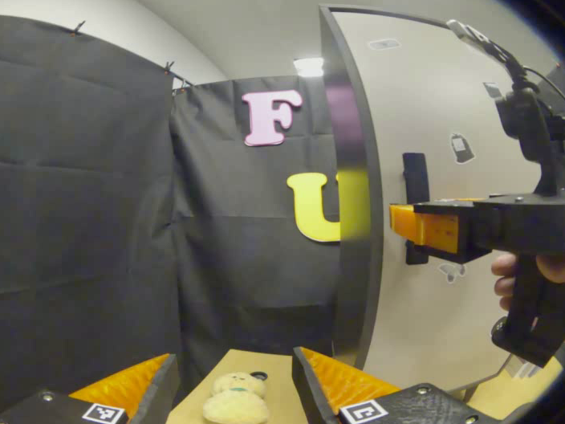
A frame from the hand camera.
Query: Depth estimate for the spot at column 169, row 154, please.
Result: 1270 mm
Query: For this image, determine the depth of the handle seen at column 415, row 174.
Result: 287 mm
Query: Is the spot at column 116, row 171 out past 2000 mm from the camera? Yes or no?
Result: No
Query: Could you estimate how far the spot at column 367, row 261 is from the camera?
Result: 349 mm
